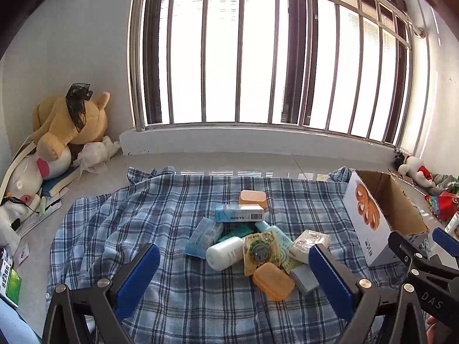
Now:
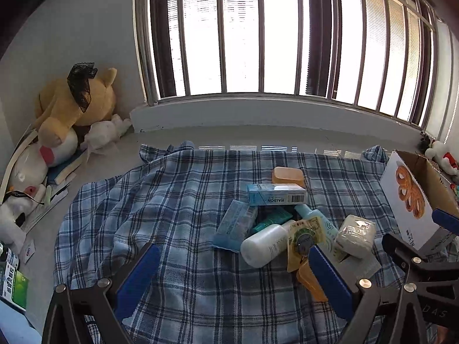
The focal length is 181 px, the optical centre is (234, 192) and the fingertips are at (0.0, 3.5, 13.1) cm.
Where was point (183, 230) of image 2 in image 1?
[161, 241]
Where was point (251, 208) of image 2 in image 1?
[217, 224]
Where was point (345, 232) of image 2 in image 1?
[297, 244]
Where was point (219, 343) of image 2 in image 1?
[187, 332]
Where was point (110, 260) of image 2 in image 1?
[101, 262]
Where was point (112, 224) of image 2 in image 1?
[103, 234]
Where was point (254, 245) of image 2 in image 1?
[216, 253]
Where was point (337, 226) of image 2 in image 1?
[294, 239]
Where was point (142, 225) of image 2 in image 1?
[128, 236]
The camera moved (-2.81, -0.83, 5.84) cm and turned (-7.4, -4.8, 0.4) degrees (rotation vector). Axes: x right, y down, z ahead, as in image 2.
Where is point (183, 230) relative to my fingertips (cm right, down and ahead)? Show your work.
Same point in image 1: (161, 241)
Lens distortion: too large to triangulate
Depth: about 25.2 cm
Right of the camera: about -7.4 cm
Down from the camera: about 5.6 cm
Offset = (right, down, depth) - fingertips = (-7.4, 5.6, 25.2) - (0.0, 3.5, 13.1) = (-7.4, 2.1, 12.1) cm
Between the fingers? no
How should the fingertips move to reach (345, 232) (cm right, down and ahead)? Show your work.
Same point in image 1: (297, 244)
Lens distortion: too large to triangulate
Depth: about 20.7 cm
Right of the camera: about 15.1 cm
Down from the camera: about 5.5 cm
Offset = (right, down, depth) - fingertips = (15.1, 5.5, 20.7) - (0.0, 3.5, 13.1) = (15.1, 2.0, 7.6) cm
Between the fingers? no
